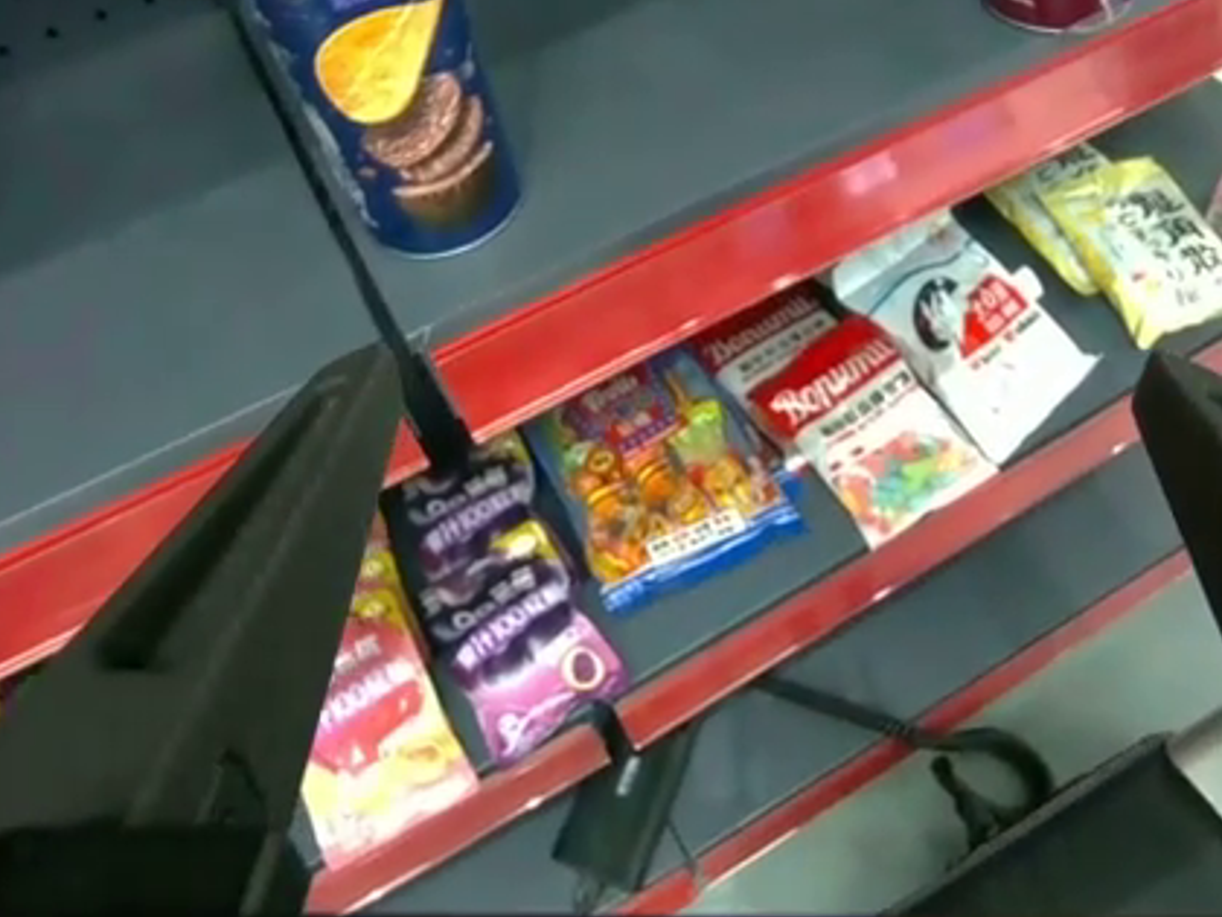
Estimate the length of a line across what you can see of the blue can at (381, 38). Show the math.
Actual size ≈ 5.9 cm
Opposite edges: (297, 82), (457, 0)
Apparent size = √((457 - 297)² + (82 - 0)²) = 180 px
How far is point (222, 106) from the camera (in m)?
0.452
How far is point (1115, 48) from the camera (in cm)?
42.2
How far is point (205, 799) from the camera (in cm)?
7.6
